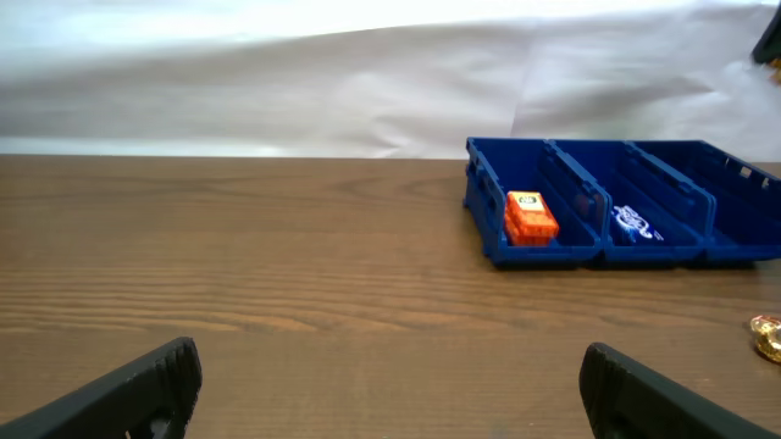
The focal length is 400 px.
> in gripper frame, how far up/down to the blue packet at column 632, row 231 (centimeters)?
11.0 down
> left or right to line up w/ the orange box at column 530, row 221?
right
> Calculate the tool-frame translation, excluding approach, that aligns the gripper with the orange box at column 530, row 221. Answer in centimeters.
12.7 right, then 9.9 down
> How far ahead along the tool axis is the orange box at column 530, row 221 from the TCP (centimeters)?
28.4
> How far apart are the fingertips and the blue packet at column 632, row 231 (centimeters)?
38.5
